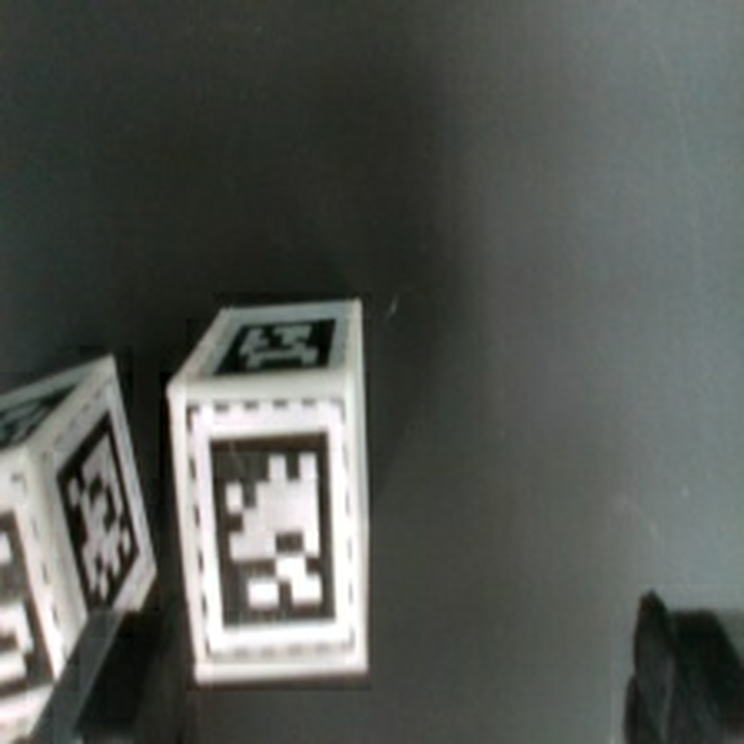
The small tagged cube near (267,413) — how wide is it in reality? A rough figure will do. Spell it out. Three centimetres
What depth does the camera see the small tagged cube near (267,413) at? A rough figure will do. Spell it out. Nine centimetres
